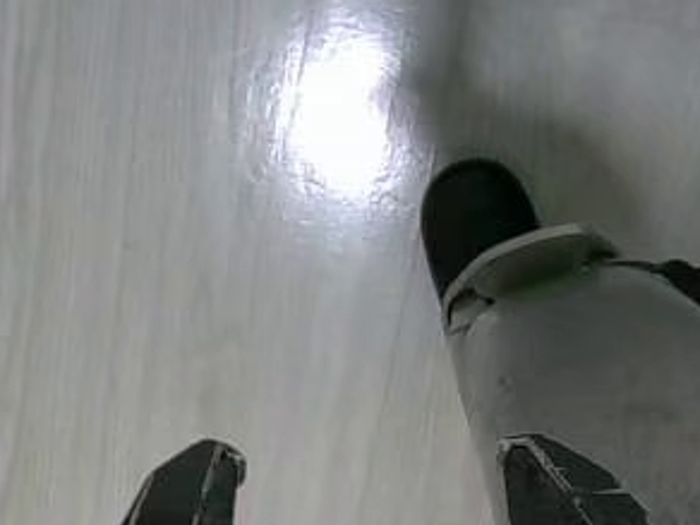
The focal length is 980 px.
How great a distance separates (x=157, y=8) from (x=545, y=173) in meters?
0.259

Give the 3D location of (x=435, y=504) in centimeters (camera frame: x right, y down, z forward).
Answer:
(5.8, 16.6, 66.4)

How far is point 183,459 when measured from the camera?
0.097 m

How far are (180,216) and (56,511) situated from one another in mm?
230

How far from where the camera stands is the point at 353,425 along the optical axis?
65.6 cm

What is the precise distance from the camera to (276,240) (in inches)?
25.18

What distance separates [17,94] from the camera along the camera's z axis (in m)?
0.634

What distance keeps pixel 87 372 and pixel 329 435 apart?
0.559ft

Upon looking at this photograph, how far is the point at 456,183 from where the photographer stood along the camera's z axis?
0.613 m

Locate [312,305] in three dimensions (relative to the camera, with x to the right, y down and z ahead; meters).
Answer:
(-0.024, 0.029, 0.645)

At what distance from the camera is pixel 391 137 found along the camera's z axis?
2.049 feet

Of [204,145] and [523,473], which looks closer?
[523,473]

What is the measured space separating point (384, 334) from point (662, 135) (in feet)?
0.687

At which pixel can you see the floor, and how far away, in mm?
(341, 123), 624 mm

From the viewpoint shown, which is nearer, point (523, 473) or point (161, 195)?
point (523, 473)

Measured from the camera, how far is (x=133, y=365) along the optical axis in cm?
65.9

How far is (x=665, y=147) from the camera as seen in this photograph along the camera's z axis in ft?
2.025
